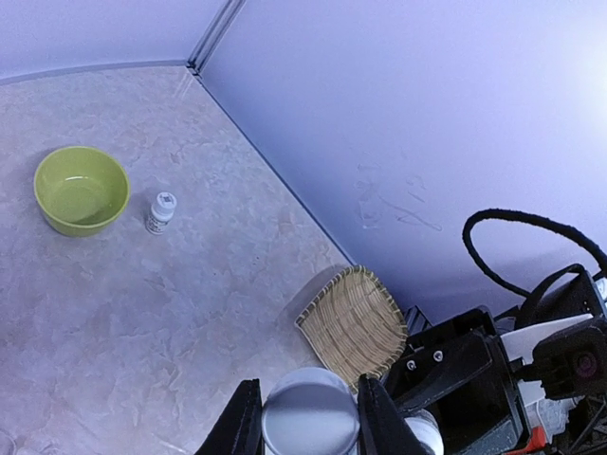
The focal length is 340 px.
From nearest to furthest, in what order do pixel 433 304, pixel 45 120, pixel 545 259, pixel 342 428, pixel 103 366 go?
pixel 342 428
pixel 103 366
pixel 45 120
pixel 545 259
pixel 433 304

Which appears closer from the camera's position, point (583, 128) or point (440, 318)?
point (583, 128)

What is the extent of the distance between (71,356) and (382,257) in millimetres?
564

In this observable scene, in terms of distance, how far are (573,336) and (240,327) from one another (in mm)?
355

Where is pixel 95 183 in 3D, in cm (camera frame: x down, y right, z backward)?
(-5.4, -25.5, -35.2)

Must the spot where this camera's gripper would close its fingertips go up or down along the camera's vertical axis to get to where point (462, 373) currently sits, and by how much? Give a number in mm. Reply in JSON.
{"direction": "down", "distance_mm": 24}

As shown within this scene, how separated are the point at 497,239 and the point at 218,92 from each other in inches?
26.16

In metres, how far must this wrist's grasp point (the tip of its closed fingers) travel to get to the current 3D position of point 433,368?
0.106

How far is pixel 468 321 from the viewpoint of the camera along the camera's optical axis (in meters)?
0.185

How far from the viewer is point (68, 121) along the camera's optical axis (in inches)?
15.06

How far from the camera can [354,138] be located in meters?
0.604

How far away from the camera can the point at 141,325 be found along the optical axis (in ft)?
1.048

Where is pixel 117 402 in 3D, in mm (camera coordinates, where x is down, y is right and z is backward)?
(167, -180, -257)

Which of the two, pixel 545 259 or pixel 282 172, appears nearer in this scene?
pixel 545 259

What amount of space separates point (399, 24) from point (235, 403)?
1.939 ft

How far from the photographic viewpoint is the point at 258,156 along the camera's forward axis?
613 millimetres

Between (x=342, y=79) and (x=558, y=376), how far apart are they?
570 millimetres

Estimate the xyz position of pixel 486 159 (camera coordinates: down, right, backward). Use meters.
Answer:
(-0.114, 0.302, -0.496)

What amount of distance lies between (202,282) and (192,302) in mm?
32

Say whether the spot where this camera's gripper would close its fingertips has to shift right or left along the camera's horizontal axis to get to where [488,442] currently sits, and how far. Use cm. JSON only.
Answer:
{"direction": "right", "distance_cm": 9.4}

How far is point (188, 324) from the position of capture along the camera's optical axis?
0.355m

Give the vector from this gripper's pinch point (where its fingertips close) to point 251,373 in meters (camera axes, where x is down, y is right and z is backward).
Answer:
(0.121, -0.064, -0.274)

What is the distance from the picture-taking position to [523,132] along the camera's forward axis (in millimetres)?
447

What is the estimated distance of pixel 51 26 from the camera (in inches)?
13.62

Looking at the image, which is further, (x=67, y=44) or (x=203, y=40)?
(x=203, y=40)

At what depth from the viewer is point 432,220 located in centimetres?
58.3

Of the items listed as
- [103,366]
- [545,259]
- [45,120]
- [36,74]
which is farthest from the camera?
[545,259]
